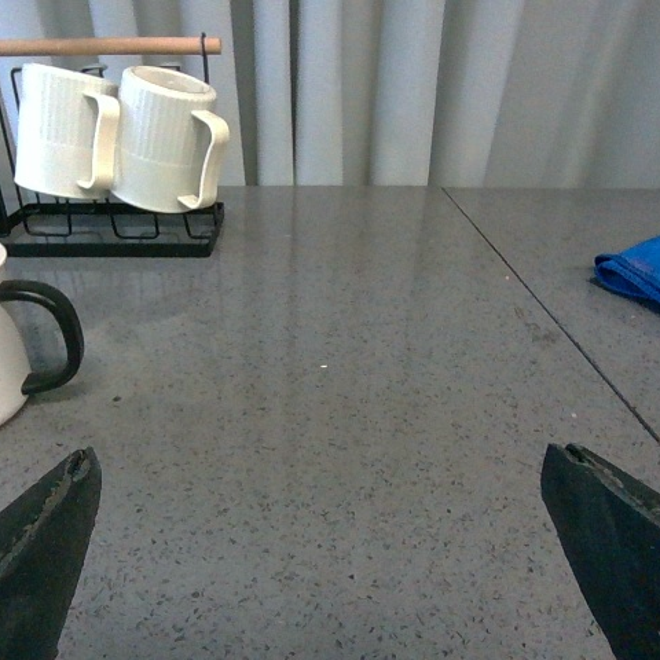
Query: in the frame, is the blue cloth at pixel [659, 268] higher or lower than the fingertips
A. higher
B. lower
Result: A.
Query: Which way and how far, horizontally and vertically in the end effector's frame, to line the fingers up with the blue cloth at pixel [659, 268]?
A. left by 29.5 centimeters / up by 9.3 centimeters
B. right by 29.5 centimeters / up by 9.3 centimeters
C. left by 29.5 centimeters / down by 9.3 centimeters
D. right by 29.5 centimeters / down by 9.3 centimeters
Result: D.
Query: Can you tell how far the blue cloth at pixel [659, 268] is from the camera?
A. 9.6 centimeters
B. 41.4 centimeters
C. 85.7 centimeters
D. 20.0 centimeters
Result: B.
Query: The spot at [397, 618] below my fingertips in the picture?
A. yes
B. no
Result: A.
